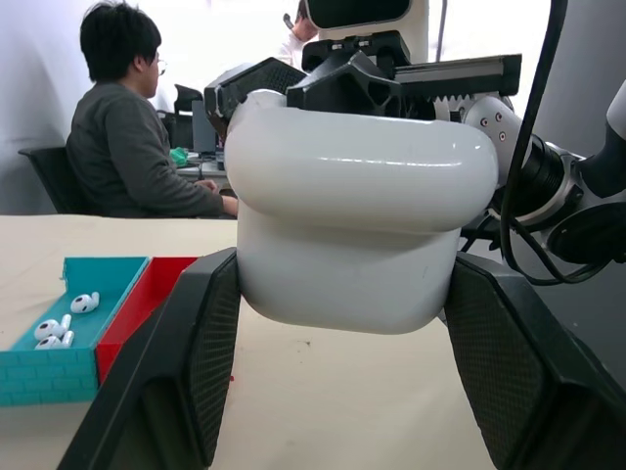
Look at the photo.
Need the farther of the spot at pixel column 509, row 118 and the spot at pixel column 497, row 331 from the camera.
spot at pixel column 509, row 118
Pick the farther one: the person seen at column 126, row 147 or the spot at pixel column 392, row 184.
person seen at column 126, row 147
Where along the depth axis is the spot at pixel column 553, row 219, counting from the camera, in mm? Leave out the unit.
284
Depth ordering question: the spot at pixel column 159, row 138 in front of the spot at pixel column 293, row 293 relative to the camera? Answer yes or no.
no
